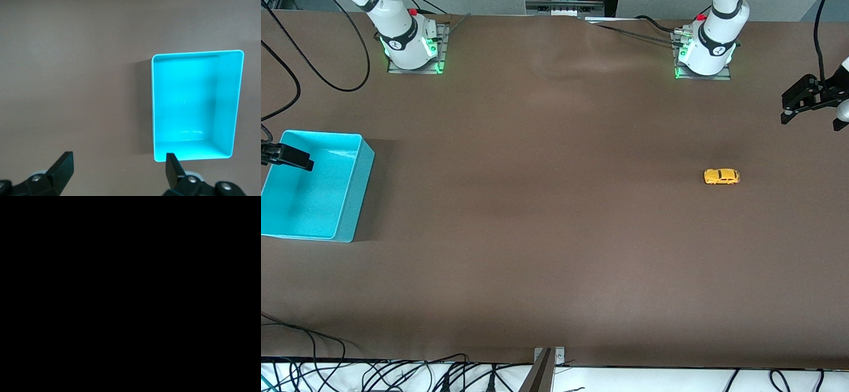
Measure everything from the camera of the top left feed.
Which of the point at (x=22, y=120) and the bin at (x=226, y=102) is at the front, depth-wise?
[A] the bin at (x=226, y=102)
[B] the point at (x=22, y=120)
A
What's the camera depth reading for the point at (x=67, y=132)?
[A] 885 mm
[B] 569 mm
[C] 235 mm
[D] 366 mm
B
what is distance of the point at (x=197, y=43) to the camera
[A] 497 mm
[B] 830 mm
A
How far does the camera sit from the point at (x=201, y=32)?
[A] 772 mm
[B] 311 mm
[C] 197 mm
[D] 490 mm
D
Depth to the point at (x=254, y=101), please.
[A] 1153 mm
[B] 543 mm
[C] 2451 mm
B
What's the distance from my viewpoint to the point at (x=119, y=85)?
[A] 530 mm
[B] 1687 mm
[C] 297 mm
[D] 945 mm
A
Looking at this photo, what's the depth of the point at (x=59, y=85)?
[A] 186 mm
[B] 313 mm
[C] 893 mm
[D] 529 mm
D
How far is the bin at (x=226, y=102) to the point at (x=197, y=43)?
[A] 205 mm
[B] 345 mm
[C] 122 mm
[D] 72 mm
A
